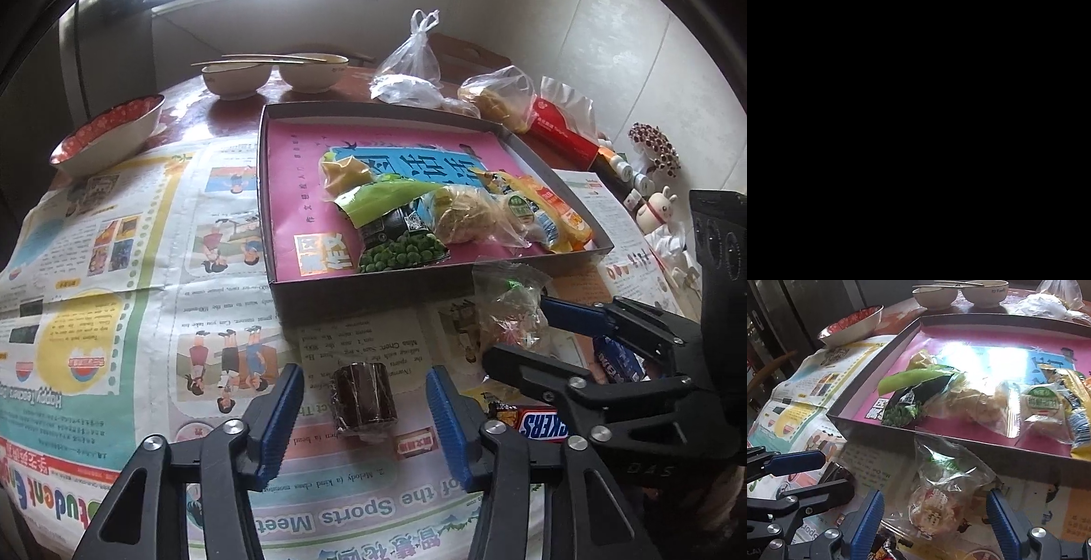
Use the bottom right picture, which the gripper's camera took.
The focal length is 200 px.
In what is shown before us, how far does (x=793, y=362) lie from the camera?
38.42 inches

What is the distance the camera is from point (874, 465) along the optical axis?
0.582 feet

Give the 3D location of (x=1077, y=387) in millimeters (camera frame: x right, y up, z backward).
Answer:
(127, 30, -127)

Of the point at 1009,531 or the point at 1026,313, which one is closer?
the point at 1009,531

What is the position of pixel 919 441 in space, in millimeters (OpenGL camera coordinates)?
(0, -14, -131)

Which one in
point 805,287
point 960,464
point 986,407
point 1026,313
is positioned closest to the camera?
point 960,464

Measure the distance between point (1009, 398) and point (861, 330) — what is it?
14.38 inches

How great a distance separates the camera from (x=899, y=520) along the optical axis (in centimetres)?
13.6

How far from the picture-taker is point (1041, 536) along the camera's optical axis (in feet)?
0.205

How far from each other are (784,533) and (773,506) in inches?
0.80

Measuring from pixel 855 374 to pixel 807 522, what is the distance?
0.227 meters

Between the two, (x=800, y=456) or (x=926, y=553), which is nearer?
(x=926, y=553)

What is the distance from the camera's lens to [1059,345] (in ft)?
0.701

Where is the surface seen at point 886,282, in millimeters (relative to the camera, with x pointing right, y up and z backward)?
(-191, 749, -914)

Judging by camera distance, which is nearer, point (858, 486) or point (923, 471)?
point (923, 471)

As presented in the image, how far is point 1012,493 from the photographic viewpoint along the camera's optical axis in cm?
12.6

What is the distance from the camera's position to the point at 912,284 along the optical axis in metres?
1.109

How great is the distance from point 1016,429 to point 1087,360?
0.576 feet

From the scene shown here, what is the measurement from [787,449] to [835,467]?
0.136m

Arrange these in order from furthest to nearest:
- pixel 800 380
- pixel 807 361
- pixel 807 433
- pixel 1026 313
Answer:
pixel 807 361 > pixel 800 380 > pixel 1026 313 > pixel 807 433

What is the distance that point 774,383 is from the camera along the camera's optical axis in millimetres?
1377

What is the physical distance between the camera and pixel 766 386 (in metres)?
1.377

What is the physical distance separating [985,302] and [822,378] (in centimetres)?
36.8
